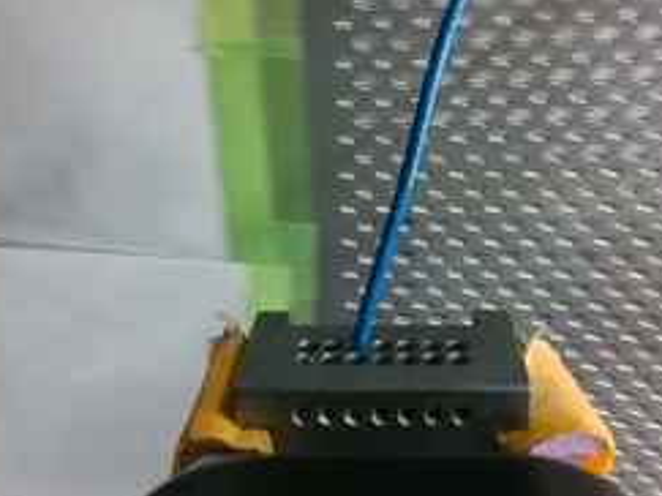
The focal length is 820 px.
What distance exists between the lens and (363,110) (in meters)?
0.433

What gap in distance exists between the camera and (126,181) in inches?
18.45

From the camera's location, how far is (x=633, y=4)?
0.395 m

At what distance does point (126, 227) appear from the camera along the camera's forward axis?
18.91 inches

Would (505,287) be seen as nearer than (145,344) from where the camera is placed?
Yes

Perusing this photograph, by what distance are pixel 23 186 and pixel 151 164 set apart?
0.079 metres

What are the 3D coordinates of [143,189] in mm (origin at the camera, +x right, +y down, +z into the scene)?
(-106, -33, 469)

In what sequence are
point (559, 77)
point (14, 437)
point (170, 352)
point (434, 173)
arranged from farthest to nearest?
1. point (14, 437)
2. point (170, 352)
3. point (434, 173)
4. point (559, 77)

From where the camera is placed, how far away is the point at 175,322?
19.83 inches

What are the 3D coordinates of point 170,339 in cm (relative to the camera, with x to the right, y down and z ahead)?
(-9.9, 5.6, 51.0)

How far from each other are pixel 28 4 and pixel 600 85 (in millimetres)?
297

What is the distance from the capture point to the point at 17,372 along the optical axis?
0.543m

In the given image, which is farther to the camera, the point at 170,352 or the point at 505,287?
the point at 170,352

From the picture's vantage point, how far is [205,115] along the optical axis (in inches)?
17.58

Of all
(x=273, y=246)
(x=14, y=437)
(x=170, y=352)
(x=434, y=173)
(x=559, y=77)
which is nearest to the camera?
(x=559, y=77)

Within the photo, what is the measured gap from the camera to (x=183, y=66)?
43.7 centimetres

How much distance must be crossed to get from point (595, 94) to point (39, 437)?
419 mm

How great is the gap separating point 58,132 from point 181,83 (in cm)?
7.8

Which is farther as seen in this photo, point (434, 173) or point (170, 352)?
point (170, 352)

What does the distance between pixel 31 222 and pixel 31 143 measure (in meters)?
0.049

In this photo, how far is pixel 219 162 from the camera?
0.456m

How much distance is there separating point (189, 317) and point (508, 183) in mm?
206

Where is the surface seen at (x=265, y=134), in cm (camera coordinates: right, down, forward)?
(-3.5, -6.1, 44.6)
